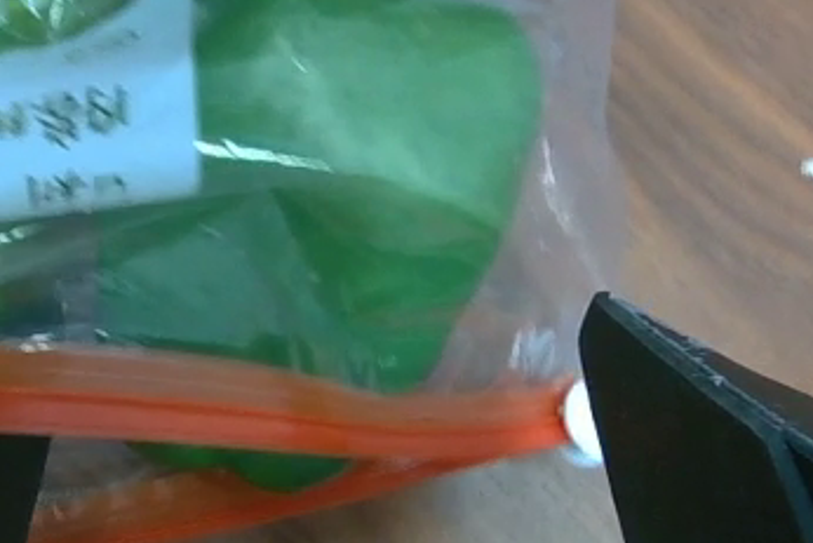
Which image half, left or right, should the arm drop a lid in so it shares a side with the orange zipper strip at [76, 396]? Answer: left
From the camera's view, can you rule out the green pepper at [358, 137] being to the right of the orange zipper strip at [76, 396]? Answer: no
